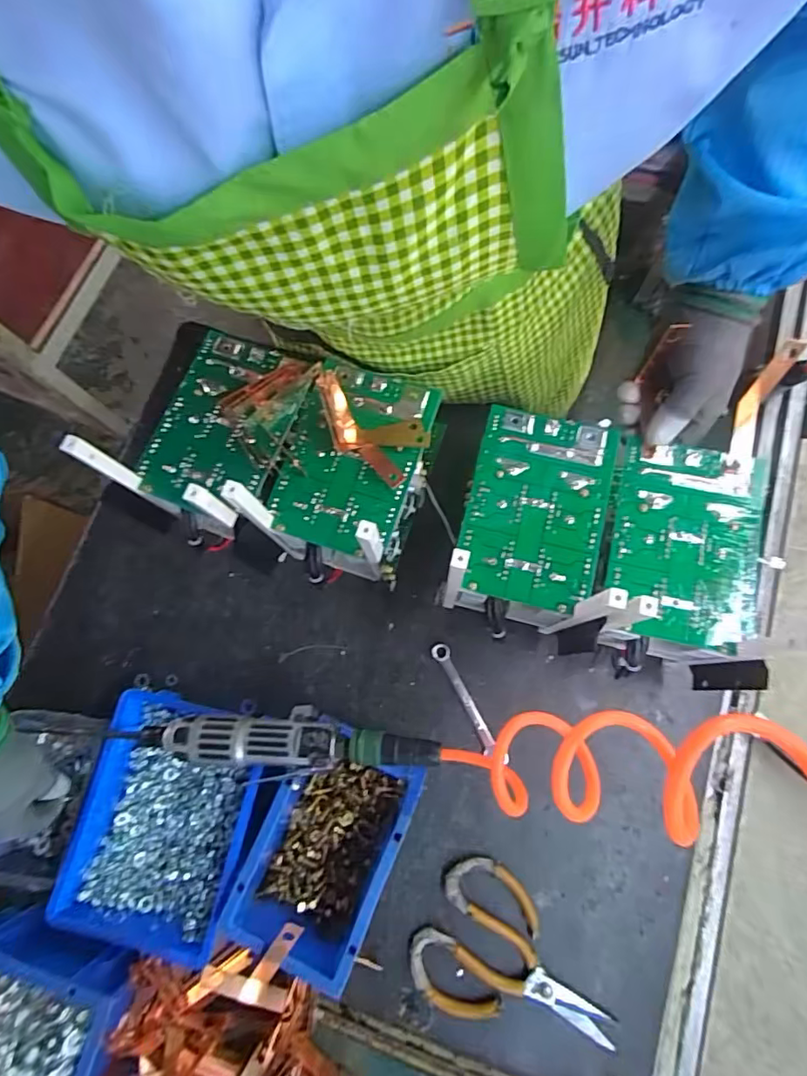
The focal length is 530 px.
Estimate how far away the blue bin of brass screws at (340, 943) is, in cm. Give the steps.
Endpoints: (418, 766), (327, 998)
Physical size ≈ 22.1 cm
Size in pixels = sqrt((418 - 327)^2 + (998 - 766)^2) = 249 px
Depth = focal length * physical size / size in pixels = 530 * 22.1 / 249 = 47.0 cm
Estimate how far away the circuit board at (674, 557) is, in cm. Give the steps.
Endpoints: (684, 447), (684, 646)
Physical size ≈ 16.1 cm
Size in pixels = 646 - 447 = 199 px
Depth = focal length * physical size / size in pixels = 530 * 16.1 / 199 = 42.9 cm
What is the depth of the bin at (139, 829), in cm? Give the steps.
Endpoints: (190, 702), (114, 944)
Physical size ≈ 23.2 cm
Size in pixels = sqrt((190 - 114)^2 + (944 - 702)^2) = 254 px
Depth = focal length * physical size / size in pixels = 530 * 23.2 / 254 = 48.4 cm
